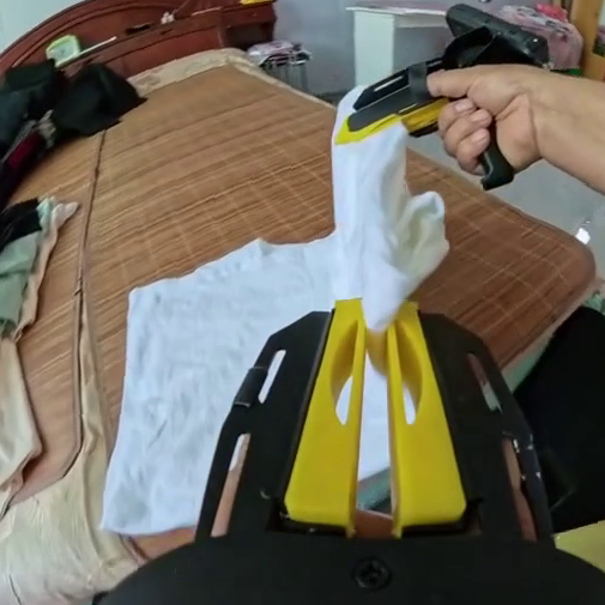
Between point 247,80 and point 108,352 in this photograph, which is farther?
point 247,80

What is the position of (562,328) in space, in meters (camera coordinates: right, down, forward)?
(0.374, 0.037, 0.395)

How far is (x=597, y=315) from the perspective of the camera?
38.0 centimetres

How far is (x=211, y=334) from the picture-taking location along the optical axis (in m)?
0.499

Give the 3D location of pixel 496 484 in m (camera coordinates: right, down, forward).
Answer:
(0.039, 0.039, 0.057)

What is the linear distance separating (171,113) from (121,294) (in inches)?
41.93

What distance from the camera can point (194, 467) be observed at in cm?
34.4

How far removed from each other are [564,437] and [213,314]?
53.0cm

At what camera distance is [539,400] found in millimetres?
372

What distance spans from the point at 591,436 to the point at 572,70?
404.7 cm

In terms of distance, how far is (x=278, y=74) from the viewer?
1.905 meters

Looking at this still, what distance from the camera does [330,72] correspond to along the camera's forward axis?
7.773ft

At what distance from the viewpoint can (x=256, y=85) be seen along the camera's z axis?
1360mm

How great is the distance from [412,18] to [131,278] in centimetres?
202.3

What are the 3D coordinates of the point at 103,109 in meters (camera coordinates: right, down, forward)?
(-1.024, -0.931, 1.402)

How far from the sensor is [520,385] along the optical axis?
1.313 feet

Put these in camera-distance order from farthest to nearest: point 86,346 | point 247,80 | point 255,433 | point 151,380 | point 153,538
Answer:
point 247,80, point 86,346, point 151,380, point 153,538, point 255,433

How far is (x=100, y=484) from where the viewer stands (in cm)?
36.3

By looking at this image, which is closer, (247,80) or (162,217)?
(162,217)

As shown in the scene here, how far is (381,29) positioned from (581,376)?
7.049 ft

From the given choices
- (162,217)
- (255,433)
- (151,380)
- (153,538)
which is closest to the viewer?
(255,433)

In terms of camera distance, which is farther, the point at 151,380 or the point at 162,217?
the point at 162,217

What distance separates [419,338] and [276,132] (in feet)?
3.337
